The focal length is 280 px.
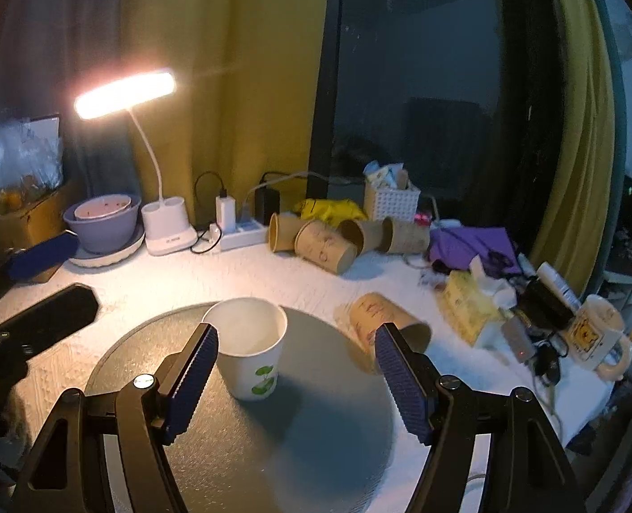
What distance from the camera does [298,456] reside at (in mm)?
188

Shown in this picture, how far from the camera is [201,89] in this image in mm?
397

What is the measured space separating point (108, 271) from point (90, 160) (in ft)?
0.909

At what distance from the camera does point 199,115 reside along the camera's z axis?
0.426m

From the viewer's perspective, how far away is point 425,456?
0.615 feet

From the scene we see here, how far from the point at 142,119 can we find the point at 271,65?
252mm

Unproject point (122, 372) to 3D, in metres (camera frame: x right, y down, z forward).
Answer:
(-0.208, 0.129, 0.226)

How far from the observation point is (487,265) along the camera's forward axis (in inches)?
17.74

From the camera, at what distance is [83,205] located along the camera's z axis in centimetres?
39.4

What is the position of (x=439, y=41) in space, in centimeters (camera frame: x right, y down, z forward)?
(41.7, -68.9, 62.2)

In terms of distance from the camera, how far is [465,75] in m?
0.721

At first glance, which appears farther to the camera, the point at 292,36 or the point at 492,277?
the point at 292,36

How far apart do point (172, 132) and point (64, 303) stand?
1.475 feet

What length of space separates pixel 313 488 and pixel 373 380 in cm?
13.2

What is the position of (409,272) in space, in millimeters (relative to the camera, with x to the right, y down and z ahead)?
(168, 29, 472)

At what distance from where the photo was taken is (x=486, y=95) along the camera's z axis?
80.4 centimetres

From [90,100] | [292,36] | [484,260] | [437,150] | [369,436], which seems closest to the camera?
[369,436]

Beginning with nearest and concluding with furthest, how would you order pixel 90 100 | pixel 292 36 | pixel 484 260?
pixel 90 100 → pixel 292 36 → pixel 484 260

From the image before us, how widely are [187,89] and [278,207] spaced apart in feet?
0.948

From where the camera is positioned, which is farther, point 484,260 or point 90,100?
point 484,260

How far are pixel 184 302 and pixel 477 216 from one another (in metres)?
1.150

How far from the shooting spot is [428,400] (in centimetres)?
6.9

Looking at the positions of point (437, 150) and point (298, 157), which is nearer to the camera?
point (298, 157)
